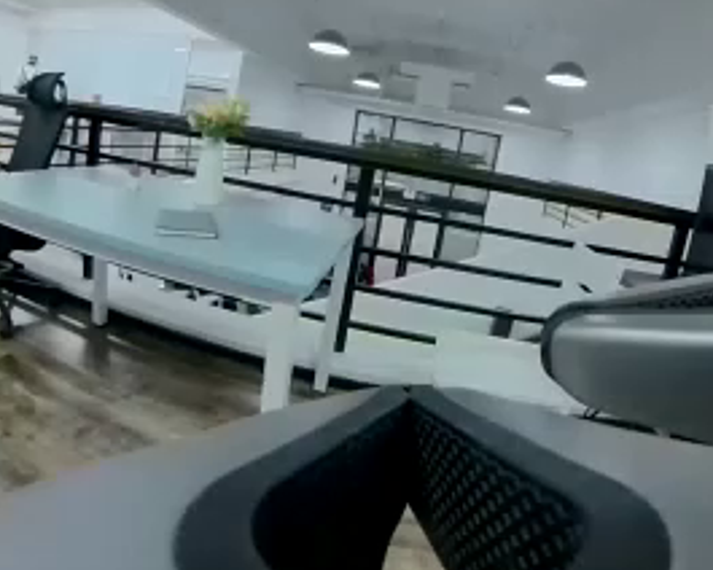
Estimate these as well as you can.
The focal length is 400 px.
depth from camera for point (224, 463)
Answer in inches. The camera is separated from point (224, 463) by 3.0 inches.
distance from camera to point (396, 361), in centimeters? Point (396, 361) lies at roughly 190.5 centimeters from the camera.
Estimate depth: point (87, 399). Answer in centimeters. In this image, the depth of point (87, 399) is roughly 144.0 centimeters.
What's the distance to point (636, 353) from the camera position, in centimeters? Point (636, 353) lies at roughly 8.8 centimeters from the camera.
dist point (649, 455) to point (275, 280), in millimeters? Measured point to point, point (649, 455) and point (275, 280) are 809 millimeters apart.
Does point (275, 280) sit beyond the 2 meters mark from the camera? no
